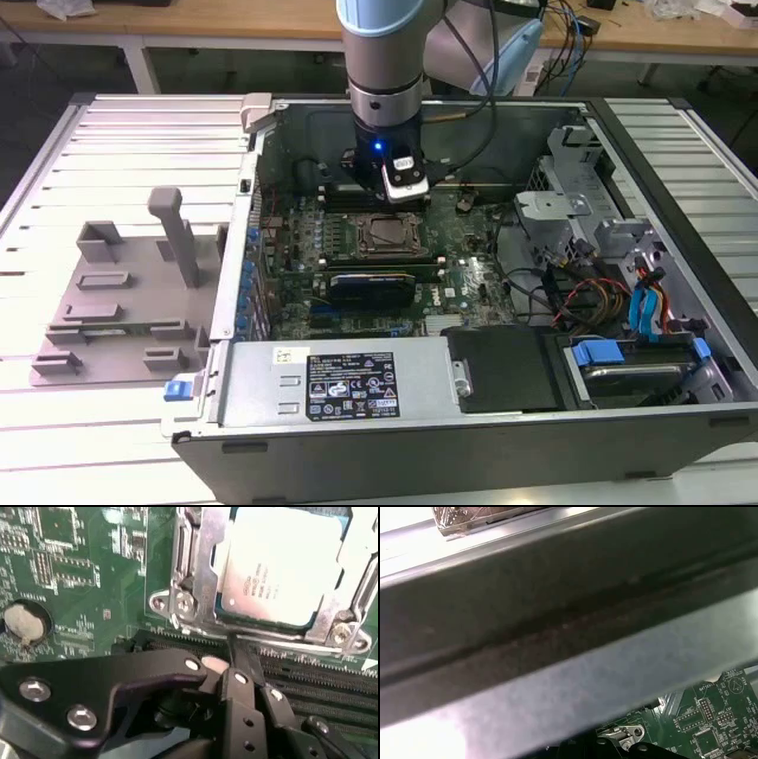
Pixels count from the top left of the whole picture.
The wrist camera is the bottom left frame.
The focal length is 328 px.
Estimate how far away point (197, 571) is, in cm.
13.4
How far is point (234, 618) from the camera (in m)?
0.145
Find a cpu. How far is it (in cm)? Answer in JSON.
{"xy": [278, 568], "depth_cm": 12.7}
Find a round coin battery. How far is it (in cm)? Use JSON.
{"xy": [25, 621], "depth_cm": 16.0}
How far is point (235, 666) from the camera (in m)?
0.129
